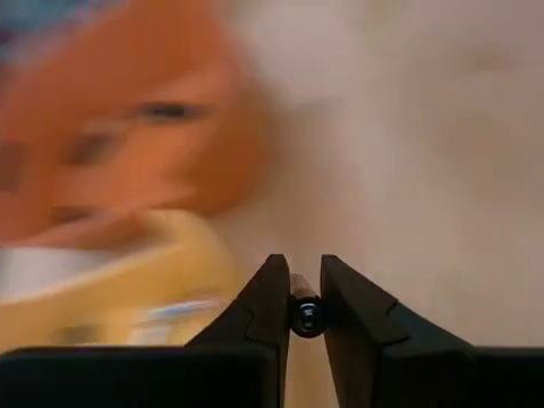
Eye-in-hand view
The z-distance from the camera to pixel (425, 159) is 188 mm.
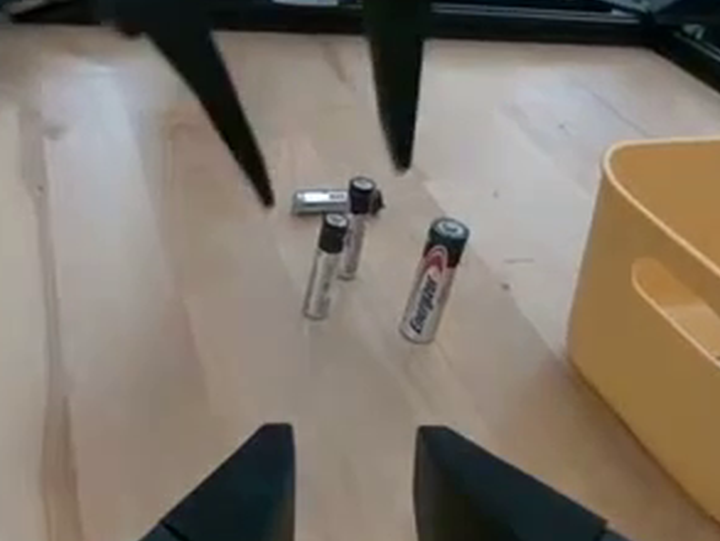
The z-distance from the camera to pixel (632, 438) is 290 mm.
